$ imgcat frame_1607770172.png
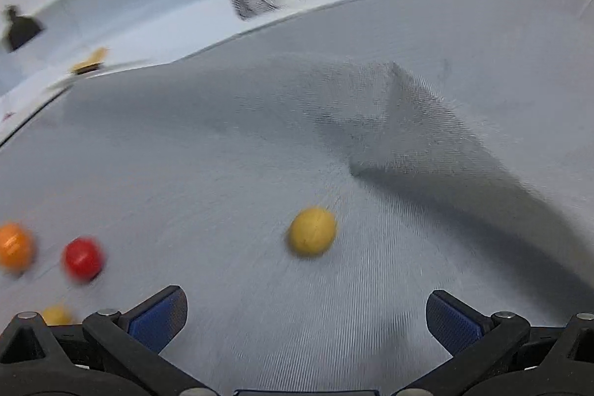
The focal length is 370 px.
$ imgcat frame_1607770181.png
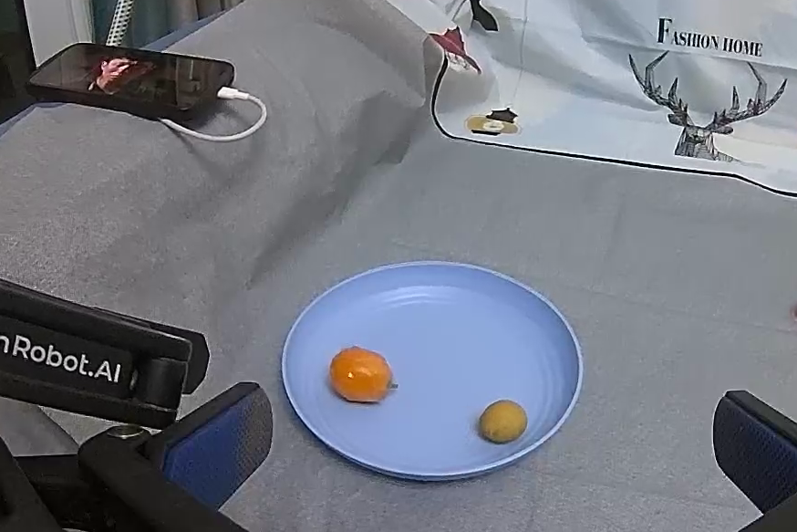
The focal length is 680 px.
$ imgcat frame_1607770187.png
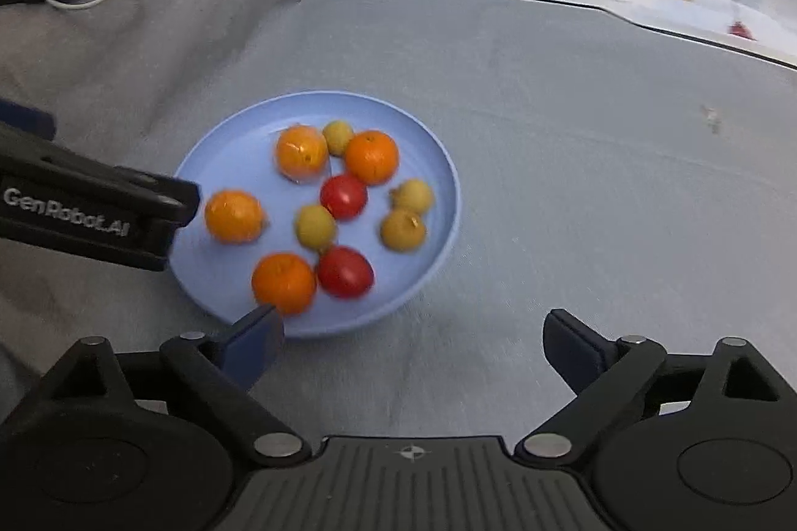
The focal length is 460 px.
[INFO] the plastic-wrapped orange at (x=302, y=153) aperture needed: 1.5 inches
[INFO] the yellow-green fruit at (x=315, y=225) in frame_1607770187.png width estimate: 1.1 inches
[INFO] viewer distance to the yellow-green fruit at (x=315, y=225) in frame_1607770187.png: 11.1 inches
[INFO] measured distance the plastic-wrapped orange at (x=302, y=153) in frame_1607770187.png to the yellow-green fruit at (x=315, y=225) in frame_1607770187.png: 2.1 inches
